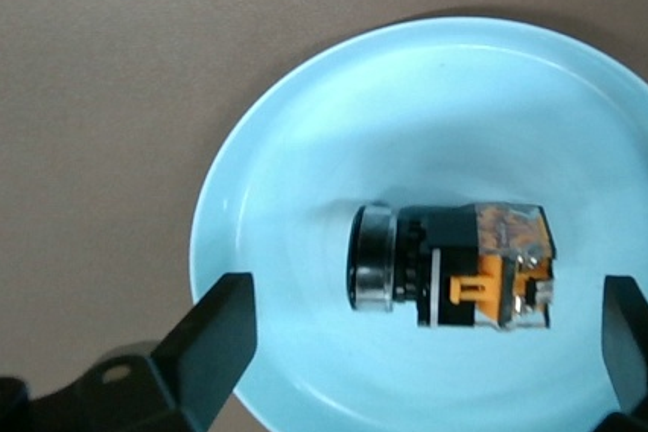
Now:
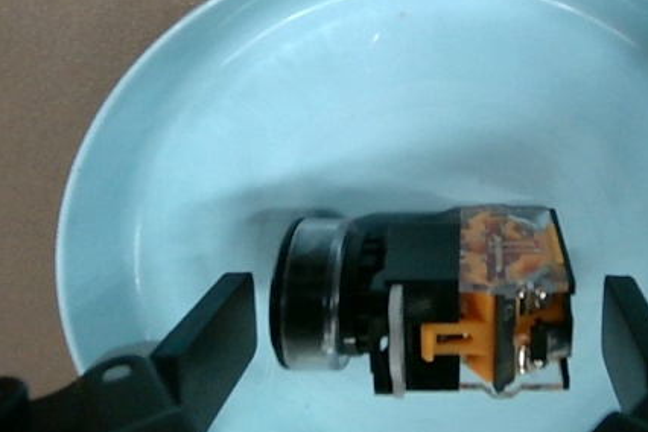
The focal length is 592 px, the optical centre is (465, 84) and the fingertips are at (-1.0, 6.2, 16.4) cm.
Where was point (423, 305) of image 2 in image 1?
[454, 262]
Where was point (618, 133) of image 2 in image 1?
[587, 155]
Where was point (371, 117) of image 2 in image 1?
[415, 136]
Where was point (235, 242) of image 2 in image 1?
[311, 223]
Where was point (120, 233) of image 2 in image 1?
[231, 215]
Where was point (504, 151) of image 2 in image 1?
[507, 163]
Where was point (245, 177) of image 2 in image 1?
[321, 177]
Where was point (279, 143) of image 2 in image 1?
[347, 153]
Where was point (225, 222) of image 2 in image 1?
[305, 209]
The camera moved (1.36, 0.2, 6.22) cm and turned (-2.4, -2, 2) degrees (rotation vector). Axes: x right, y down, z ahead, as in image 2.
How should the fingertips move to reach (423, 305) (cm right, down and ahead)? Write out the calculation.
Match in image 1: (454, 262)
Lens distortion: small
Without the rotation = (454, 262) rotated by (2.4, 2, -2) degrees = (480, 235)
Disparity in y = 235 − 305 = -70 px
Pixels from centre = 235 − 84 = 151 px
Depth = (focal length × move down − pixels from centre × move ahead) ÷ disparity = (592 × 0.2 − 151 × 6.22) ÷ (-70) = (118.4 − 939.22) ÷ (-70) = -820.82 ÷ (-70) = 11.7 cm
Right of the camera = (x − centre x) × depth ÷ focal length = (423 − 465) × 11.7 ÷ 592 = -0.8 cm
Down from the camera = (y − centre y) × depth ÷ focal length = (305 − 84) × 11.7 ÷ 592 = 4.4 cm
From the fingertips = (right, down, depth) − fingertips = (-0.8, 4.4, 11.7) − (-1.0, 6.2, 16.4) = (0.2, -1.8, -4.7) cm
Between the fingers? no
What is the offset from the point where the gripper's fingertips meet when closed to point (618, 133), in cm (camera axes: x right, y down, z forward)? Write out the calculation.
Match in image 1: (587, 155)
Lens distortion: small
Without the rotation = (587, 155) rotated by (2.4, 2, -2) degrees = (610, 126)
Disparity in x = 610 − 618 = -8 px, too small to triangulate
Depth by eye ≈ 14.6 cm
Right of the camera = (x − centre x) × depth ÷ focal length = (618 − 465) × 14.6 ÷ 592 = 3.8 cm
Down from the camera = (y − centre y) × depth ÷ focal length = (133 − 84) × 14.6 ÷ 592 = 1.2 cm
From the fingertips = (right, down, depth) − fingertips = (3.8, 1.2, 14.6) − (-1.0, 6.2, 16.4) = (4.8, -5.0, -1.8) cm
Between the fingers? no
